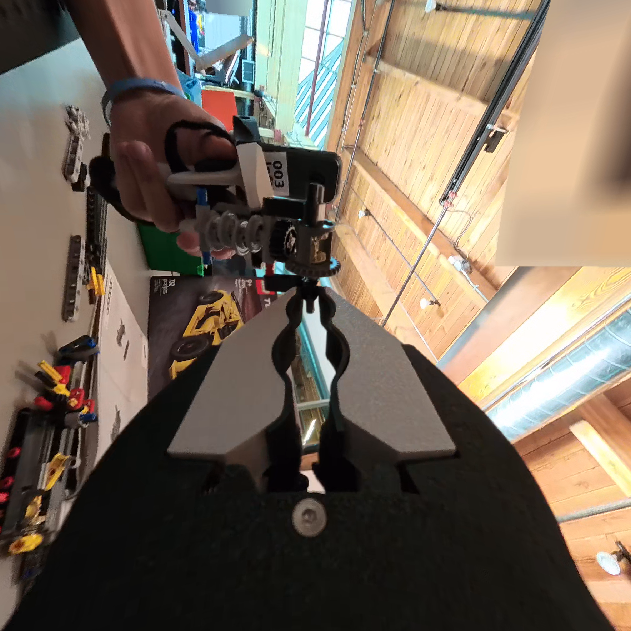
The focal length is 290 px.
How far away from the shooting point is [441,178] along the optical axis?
353.1 cm

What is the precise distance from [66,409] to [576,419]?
2.731 m

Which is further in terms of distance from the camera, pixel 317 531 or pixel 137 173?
pixel 137 173

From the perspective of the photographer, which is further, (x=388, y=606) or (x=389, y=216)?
(x=389, y=216)

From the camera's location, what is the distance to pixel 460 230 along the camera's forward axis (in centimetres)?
328.2

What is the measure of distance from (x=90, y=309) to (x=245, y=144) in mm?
252

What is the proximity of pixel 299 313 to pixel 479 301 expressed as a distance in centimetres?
306.7

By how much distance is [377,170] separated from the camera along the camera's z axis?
4746 millimetres

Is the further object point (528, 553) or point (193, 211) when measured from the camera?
point (193, 211)

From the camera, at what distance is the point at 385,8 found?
4.092 m

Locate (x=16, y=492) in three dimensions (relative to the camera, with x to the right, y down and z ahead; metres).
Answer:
(-0.175, 0.104, 0.166)

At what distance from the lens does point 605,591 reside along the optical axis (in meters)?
2.209

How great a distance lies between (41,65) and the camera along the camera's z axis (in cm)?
24.4

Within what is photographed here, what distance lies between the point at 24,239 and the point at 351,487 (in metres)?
0.485

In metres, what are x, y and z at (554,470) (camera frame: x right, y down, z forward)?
(2.052, 1.332, 2.462)

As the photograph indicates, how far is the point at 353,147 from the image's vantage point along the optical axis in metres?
4.976

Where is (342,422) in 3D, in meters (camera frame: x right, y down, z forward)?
(0.007, 0.026, 0.070)

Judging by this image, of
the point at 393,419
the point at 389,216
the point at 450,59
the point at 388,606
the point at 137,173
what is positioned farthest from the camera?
the point at 389,216

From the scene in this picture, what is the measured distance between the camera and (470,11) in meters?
2.964

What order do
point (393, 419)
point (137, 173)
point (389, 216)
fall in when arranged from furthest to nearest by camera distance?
point (389, 216) → point (137, 173) → point (393, 419)

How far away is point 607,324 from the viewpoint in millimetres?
1482

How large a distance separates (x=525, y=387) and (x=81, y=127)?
2.342m
